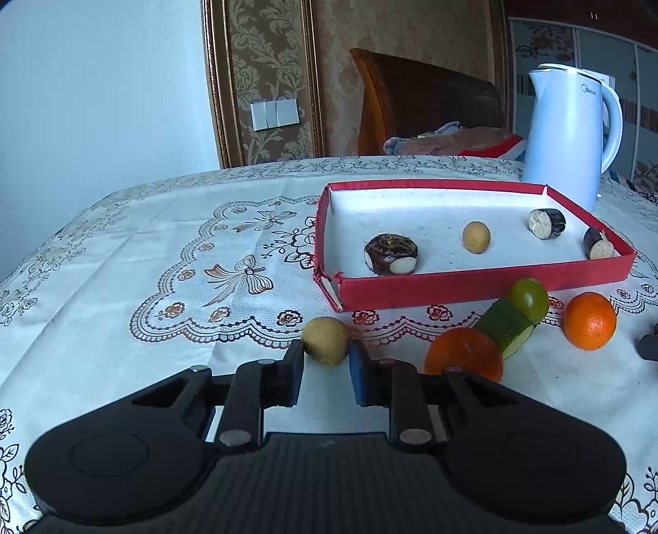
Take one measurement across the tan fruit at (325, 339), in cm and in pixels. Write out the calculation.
Physical size ≈ 2.5 cm
Edge pixels: (319, 363), (331, 317)
Size in the image = √((331 − 319)² + (363 − 317)²) = 48 px
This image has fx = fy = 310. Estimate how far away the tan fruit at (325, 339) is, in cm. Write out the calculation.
Distance from the camera = focal length × physical size ÷ size in the image = 310 × 2.5 ÷ 48 = 16.1 cm
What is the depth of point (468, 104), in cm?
163.1
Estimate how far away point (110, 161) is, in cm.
69.6
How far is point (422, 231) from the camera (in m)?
0.308
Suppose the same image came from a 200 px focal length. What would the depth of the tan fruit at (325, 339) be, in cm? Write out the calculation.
Distance from the camera = focal length × physical size ÷ size in the image = 200 × 2.5 ÷ 48 = 10.4 cm
